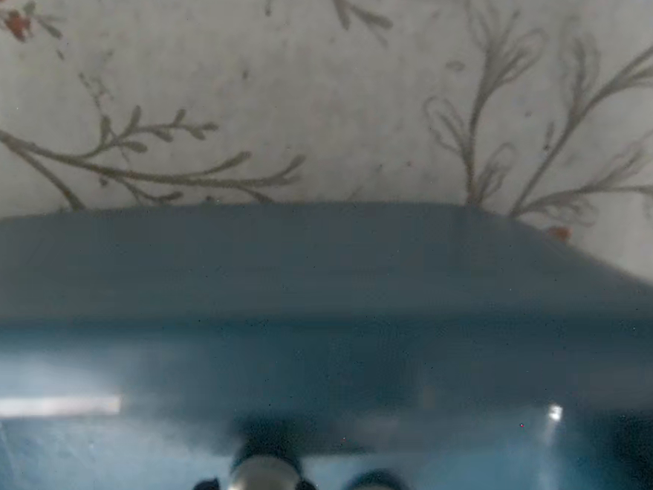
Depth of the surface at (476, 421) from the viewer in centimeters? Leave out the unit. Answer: 10.8
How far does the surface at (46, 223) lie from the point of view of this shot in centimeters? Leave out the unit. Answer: 8.4
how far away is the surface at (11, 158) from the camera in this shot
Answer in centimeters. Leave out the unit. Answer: 8.3
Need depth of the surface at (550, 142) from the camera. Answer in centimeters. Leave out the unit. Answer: 9.5
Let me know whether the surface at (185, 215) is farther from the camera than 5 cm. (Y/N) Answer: Y.
